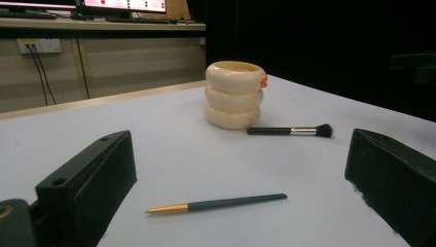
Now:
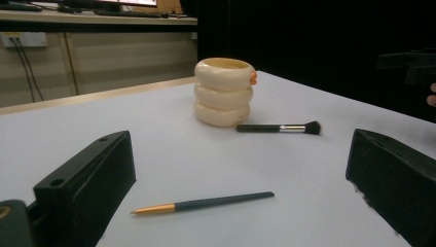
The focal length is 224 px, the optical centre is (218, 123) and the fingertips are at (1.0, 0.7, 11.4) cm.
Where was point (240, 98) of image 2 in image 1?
[250, 100]
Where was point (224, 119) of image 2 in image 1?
[235, 122]
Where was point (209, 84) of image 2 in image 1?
[220, 87]
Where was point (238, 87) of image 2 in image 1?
[248, 90]
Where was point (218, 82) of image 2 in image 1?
[229, 85]
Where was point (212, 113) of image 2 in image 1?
[222, 116]
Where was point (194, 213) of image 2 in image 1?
[207, 213]
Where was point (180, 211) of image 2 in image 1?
[193, 211]
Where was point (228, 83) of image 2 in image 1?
[239, 86]
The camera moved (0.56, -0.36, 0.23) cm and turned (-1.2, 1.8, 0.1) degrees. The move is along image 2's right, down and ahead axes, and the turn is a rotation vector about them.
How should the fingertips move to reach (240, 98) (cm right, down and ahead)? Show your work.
In image 1: (250, 100)
Lens distortion: small
Without the rotation = (250, 100) rotated by (1.2, -1.8, -0.1) degrees = (243, 95)
Disparity in x = 243 - 240 = 3 px, too small to triangulate
Depth: about 36.1 cm
Right of the camera = (x - centre x) * depth / focal length = (240 - 218) * 36.1 / 224 = 3.5 cm
Down from the camera = (y - centre y) * depth / focal length = (98 - 123) * 36.1 / 224 = -4.0 cm
Offset = (right, down, depth) - fingertips = (3.5, -4.0, 36.1) - (1.0, 0.7, 11.4) = (2.5, -4.7, 24.7) cm
Is that point where the fingertips would close? no
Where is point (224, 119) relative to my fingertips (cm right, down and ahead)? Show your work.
In image 1: (235, 122)
Lens distortion: small
Without the rotation = (235, 122) rotated by (1.2, -1.8, -0.1) degrees = (228, 117)
Disparity in x = 228 - 224 = 4 px, too small to triangulate
Depth: about 37.0 cm
Right of the camera = (x - centre x) * depth / focal length = (224 - 218) * 37.0 / 224 = 1.0 cm
Down from the camera = (y - centre y) * depth / focal length = (119 - 123) * 37.0 / 224 = -0.7 cm
Offset = (right, down, depth) - fingertips = (1.0, -0.7, 37.0) - (1.0, 0.7, 11.4) = (0.0, -1.4, 25.6) cm
Is that point where the fingertips would close? no
